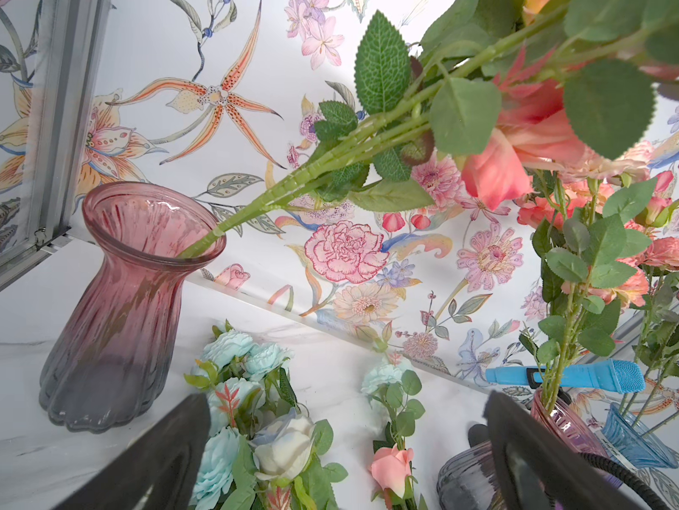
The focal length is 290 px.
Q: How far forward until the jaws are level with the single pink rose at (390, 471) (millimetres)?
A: About 141 millimetres, forward only.
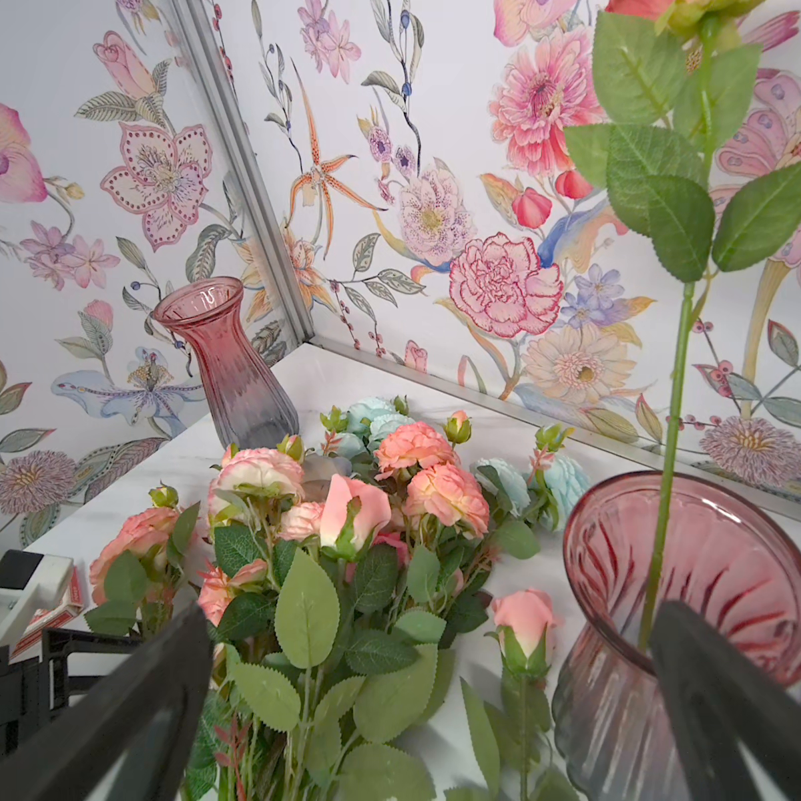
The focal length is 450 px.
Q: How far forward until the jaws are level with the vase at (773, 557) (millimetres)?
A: About 82 millimetres, forward only.
